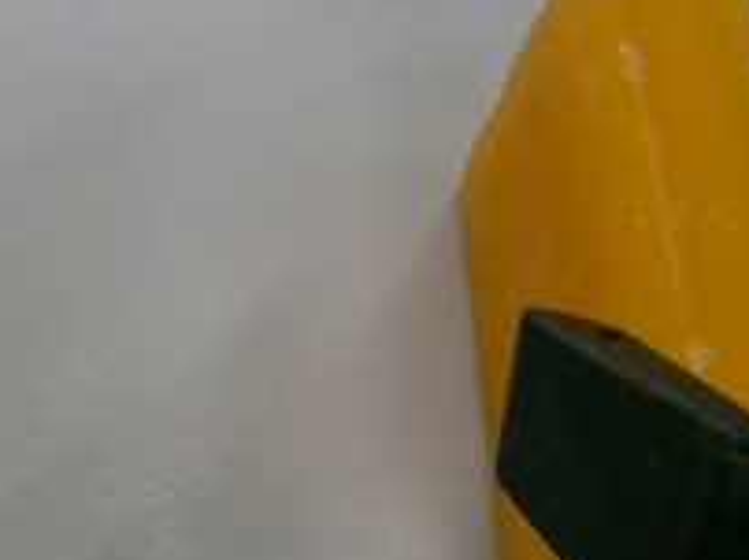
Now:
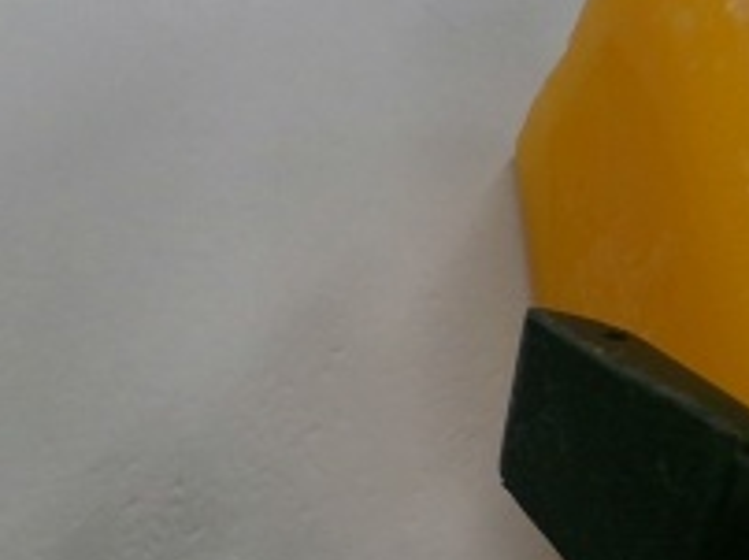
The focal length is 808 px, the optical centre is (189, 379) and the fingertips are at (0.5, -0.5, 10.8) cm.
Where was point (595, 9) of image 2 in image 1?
[522, 65]
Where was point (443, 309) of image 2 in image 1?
[392, 324]
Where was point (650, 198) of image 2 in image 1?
[563, 227]
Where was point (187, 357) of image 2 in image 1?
[160, 363]
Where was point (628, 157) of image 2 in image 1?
[547, 192]
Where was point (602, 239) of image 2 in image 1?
[527, 262]
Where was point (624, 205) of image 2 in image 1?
[544, 234]
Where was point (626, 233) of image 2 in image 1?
[545, 257]
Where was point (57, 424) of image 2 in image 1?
[40, 422]
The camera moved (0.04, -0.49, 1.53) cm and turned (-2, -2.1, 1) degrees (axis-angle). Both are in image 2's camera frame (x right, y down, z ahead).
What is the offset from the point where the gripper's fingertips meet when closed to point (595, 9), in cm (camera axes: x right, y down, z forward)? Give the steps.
Same point in image 1: (522, 65)
Lens distortion: small
With the camera's turn undone = (522, 65) rotated by (2, 2.1, -1) degrees = (556, 20)
Disparity in x = 556 - 595 = -39 px
Pixels from centre = 556 - 189 = 367 px
Depth = (focal length * move right - pixels from centre * move ahead) / disparity = (808 * 0.04 - 367 * 1.53) / (-39) = (32.32 - 561.51) / (-39) = -529.19 / (-39) = 13.6 cm
Right of the camera = (x - centre x) * depth / focal length = (595 - 189) * 13.6 / 808 = 6.8 cm
Down from the camera = (y - centre y) * depth / focal length = (9 - 379) * 13.6 / 808 = -6.2 cm
From the fingertips = (right, down, depth) - fingertips = (6.8, -6.2, 13.6) - (0.5, -0.5, 10.8) = (6.3, -5.7, 2.8) cm
Is that point where the fingertips would close? no
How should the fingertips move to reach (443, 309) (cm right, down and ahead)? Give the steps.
Same point in image 1: (392, 324)
Lens distortion: small
With the camera's turn undone = (392, 324) rotated by (2, 2.1, -1) degrees = (423, 291)
Disparity in x = 423 - 443 = -20 px
Pixels from centre = 423 - 189 = 234 px
Depth = (focal length * move right - pixels from centre * move ahead) / disparity = (808 * 0.04 - 234 * 1.53) / (-20) = (32.32 - 358.02) / (-20) = -325.7 / (-20) = 16.3 cm
Right of the camera = (x - centre x) * depth / focal length = (443 - 189) * 16.3 / 808 = 5.1 cm
Down from the camera = (y - centre y) * depth / focal length = (309 - 379) * 16.3 / 808 = -1.4 cm
From the fingertips = (right, down, depth) - fingertips = (5.1, -1.4, 16.3) - (0.5, -0.5, 10.8) = (4.6, -0.9, 5.5) cm
Is that point where the fingertips would close? no
